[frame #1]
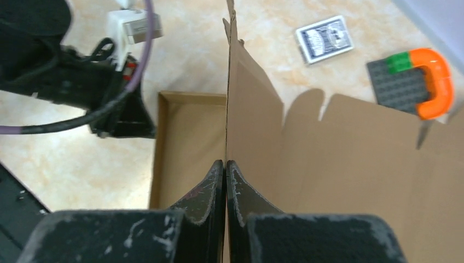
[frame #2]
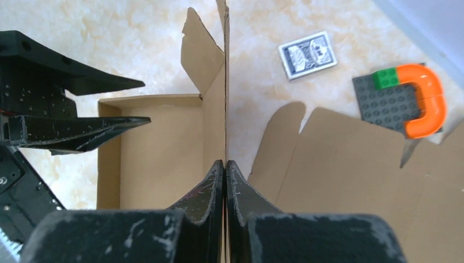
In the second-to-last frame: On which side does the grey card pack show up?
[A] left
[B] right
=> [B] right
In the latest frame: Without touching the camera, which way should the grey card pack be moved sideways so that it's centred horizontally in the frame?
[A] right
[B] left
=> [B] left
